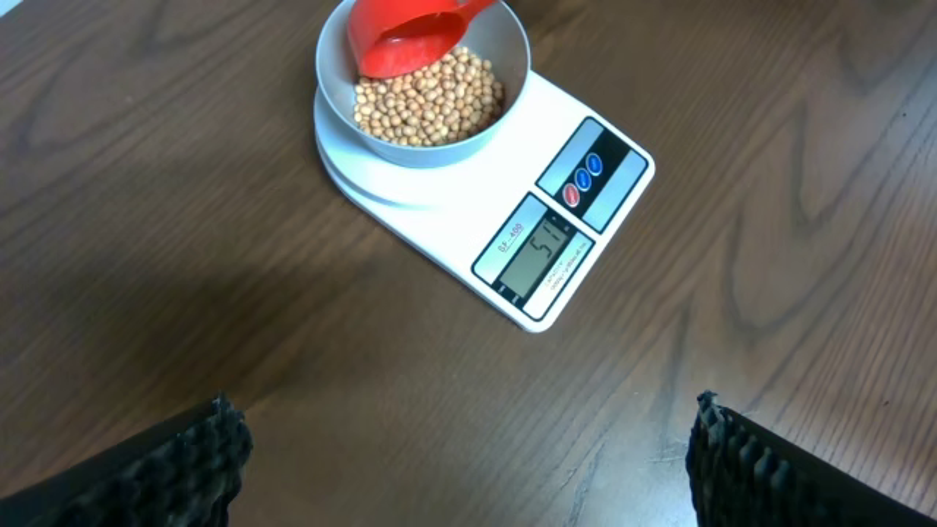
(1) With respect to the gripper, is the scoop at pixel (404, 31) located on the left or on the right?
Solution: left
(2) With respect to the gripper, is the scale at pixel (513, 214) located on the left or on the right?
Solution: right
(3) With respect to the gripper, is the bowl at pixel (495, 37) located on the left or on the right?
Solution: right
(4) With respect to the gripper, is the display at pixel (538, 253) located on the left or on the right?
Solution: right
(5) How far away along the pointing direction is the scoop at pixel (404, 31) from the gripper fingertips in m? Round it. Number only.
Solution: 0.21
(6) Depth estimate for the display at pixel (538, 253), please. In m, please. Round it. Number only.
Solution: 0.31
(7) Is the bowl at pixel (495, 37) still farther away than 0.2 meters along the line the tool tip is pointing? Write 1 for yes and 0 for no.
Solution: 1
(8) How much more forward travel do the fingers need to be level with the scale at pixel (513, 214) in m? Round it. Number only.
Solution: 0.22
